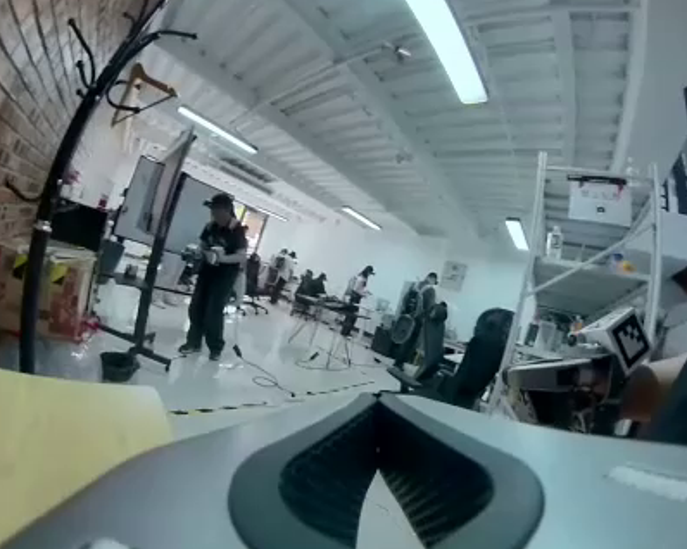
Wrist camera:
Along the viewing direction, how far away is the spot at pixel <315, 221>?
It's about 16.7 feet away.
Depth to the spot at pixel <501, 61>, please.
4.5 feet or so.
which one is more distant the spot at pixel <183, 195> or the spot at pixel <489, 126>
The spot at pixel <183, 195>, by depth.
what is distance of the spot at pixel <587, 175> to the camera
Approximately 3.0 feet.
